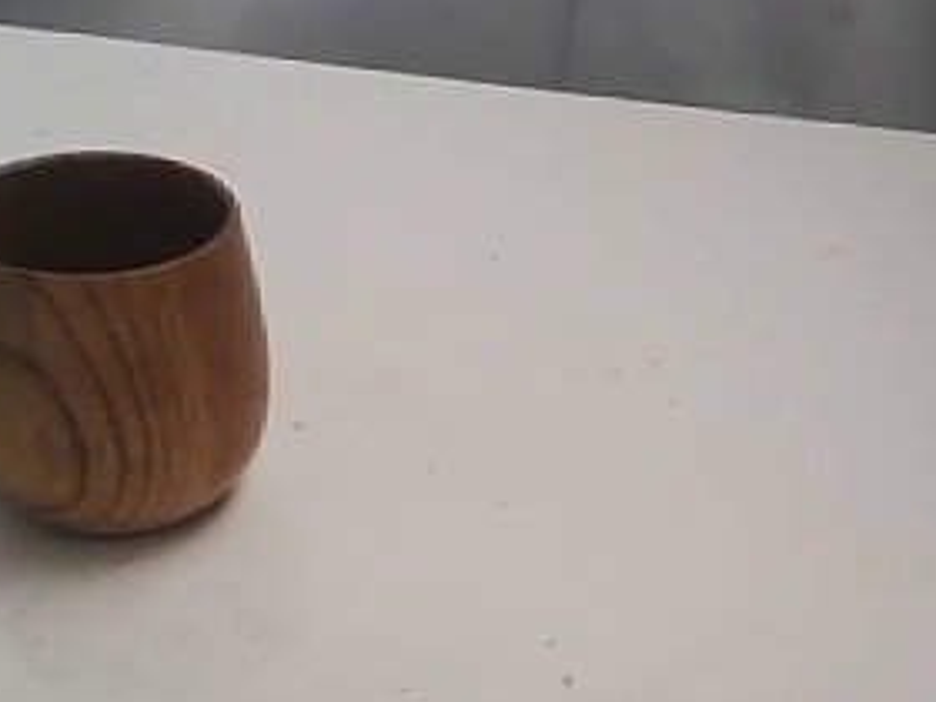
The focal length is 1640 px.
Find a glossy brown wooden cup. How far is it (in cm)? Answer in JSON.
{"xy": [101, 345], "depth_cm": 37.8}
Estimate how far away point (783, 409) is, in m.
0.516
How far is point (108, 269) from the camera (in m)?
0.435
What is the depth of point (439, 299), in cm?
54.5
